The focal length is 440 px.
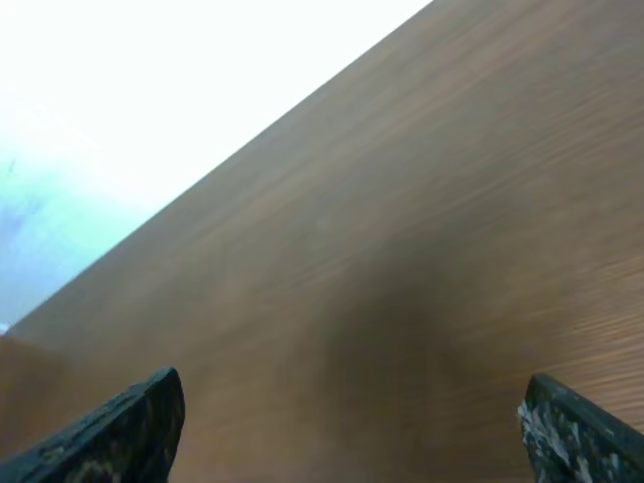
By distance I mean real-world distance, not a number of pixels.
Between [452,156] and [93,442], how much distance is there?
264 mm

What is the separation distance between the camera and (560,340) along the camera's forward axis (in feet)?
0.604

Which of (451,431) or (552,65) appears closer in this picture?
(451,431)

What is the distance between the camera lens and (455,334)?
0.222 m

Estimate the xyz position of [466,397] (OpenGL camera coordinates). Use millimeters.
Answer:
(69, -74, -202)

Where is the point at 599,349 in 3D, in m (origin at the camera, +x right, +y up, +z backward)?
(0.115, -0.045, -0.171)

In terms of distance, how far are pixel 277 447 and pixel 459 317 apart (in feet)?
0.464

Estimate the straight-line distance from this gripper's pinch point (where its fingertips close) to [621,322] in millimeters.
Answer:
139

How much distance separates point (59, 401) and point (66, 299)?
251 mm

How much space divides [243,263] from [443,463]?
26.2 cm

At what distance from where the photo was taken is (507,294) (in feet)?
0.693

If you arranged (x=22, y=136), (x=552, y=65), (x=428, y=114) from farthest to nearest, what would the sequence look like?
(x=22, y=136) → (x=428, y=114) → (x=552, y=65)

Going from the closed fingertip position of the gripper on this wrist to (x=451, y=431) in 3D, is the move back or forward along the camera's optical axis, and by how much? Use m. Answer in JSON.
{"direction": "forward", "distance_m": 0.105}

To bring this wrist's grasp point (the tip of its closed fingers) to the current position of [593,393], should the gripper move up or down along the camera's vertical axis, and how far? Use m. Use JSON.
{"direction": "down", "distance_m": 0.027}

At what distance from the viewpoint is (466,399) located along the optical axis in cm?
20.2

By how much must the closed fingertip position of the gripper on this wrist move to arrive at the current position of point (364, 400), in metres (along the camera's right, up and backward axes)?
(0.017, -0.055, -0.148)

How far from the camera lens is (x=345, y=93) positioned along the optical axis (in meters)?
0.429

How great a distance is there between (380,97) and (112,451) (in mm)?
360

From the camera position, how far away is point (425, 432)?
0.683 feet

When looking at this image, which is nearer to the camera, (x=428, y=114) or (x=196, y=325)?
(x=428, y=114)

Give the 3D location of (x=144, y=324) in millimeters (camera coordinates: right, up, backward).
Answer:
(-196, -92, -499)

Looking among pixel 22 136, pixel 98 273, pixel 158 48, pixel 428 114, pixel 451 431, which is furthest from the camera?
pixel 98 273

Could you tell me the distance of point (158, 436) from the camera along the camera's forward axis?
0.280 ft

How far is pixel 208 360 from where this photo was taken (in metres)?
0.373

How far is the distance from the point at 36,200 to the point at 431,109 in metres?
0.569

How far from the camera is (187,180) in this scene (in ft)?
1.947

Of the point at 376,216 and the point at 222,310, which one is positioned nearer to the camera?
the point at 376,216
